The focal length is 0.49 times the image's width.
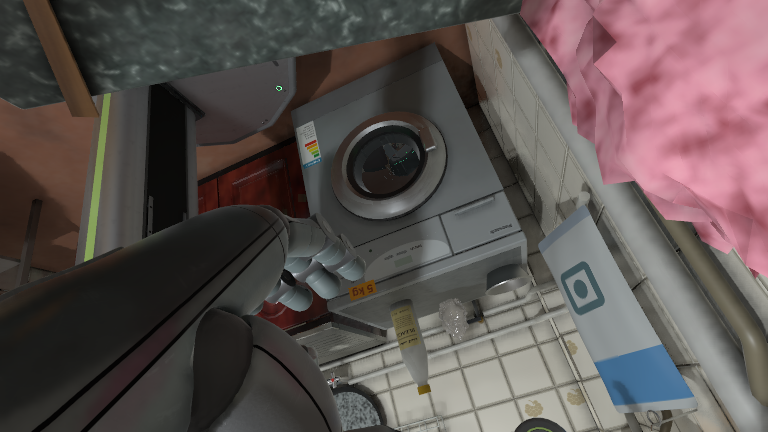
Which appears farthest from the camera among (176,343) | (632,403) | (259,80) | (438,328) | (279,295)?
(438,328)

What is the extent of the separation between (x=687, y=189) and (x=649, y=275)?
0.50 metres

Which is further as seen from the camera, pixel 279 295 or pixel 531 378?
pixel 531 378

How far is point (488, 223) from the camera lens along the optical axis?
1.10m

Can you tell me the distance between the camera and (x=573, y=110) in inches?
7.41

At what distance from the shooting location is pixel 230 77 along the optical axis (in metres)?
1.06

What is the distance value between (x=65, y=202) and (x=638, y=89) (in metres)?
2.17

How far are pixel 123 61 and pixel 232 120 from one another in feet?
3.04

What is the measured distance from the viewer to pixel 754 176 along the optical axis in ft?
0.36

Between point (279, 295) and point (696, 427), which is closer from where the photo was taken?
point (279, 295)

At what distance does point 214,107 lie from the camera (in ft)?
3.73

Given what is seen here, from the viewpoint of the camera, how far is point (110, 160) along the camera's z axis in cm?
80.4

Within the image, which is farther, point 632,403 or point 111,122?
point 111,122

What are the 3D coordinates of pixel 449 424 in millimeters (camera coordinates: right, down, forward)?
(247, 788, 1454)

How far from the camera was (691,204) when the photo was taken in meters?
0.13

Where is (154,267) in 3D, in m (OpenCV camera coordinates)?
(-0.048, 0.011, 0.080)

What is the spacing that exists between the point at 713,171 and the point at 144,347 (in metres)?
0.15

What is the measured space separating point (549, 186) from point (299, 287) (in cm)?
104.3

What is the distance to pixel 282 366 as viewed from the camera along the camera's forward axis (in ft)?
0.28

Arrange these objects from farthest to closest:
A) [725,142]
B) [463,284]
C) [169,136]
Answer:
[463,284] → [169,136] → [725,142]

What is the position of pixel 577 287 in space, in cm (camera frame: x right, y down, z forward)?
(40.1, 14.8, 79.7)

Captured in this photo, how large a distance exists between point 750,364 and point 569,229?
16.25 inches

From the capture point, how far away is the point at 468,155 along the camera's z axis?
1.21m
